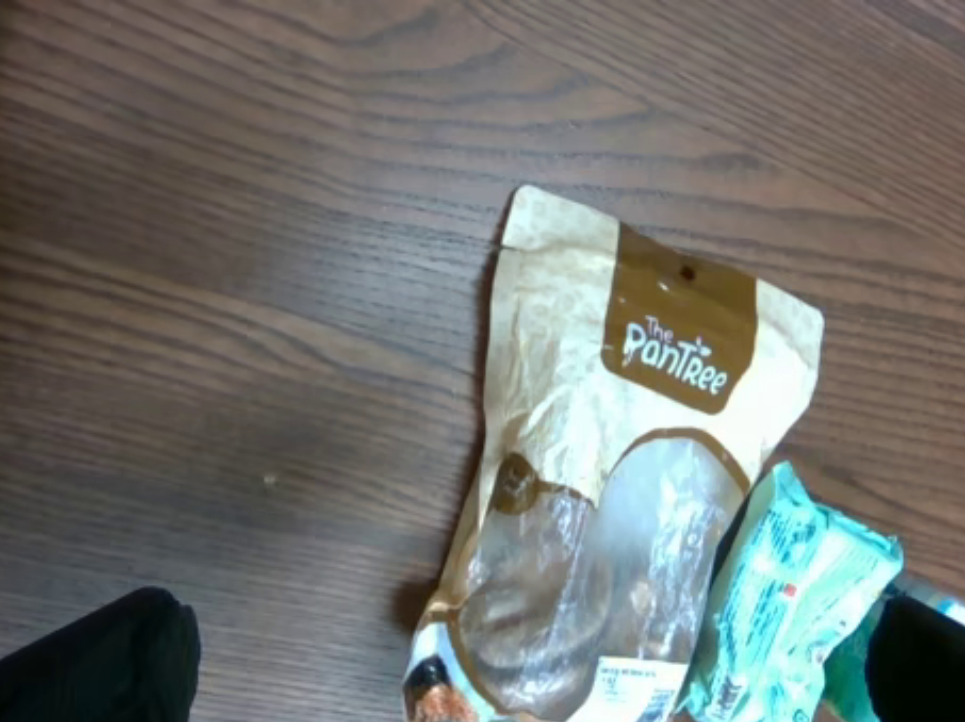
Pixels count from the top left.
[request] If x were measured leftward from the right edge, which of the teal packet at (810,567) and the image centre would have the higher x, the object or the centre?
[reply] the centre
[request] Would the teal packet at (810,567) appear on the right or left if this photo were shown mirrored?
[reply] left
